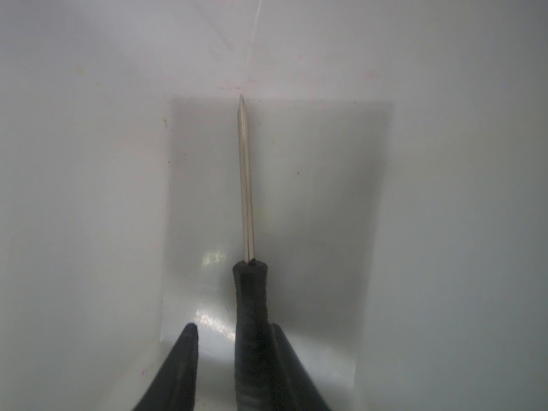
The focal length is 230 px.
Looking at the image, does the white bin at pixel (412, 106) sit to the right of the end effector?
Answer: yes
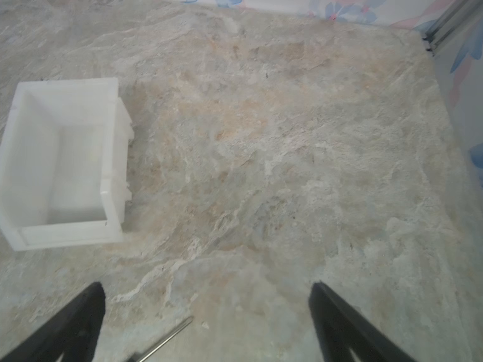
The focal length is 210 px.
Looking at the image, does the screwdriver at pixel (170, 335) sit to the right of the end effector?
Answer: no
